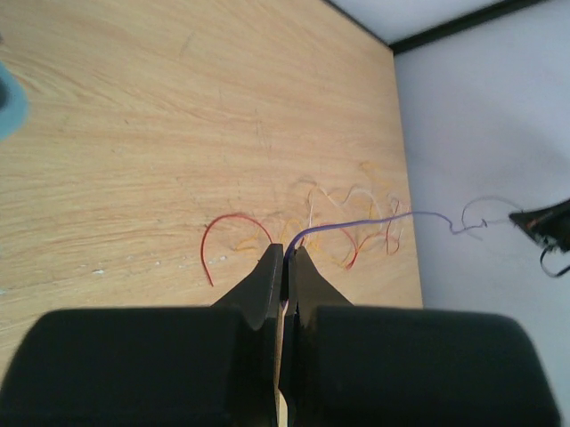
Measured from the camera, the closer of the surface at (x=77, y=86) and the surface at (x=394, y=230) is the surface at (x=77, y=86).
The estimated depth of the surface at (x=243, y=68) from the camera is 0.434 m.
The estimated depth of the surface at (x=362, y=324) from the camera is 0.033 m.
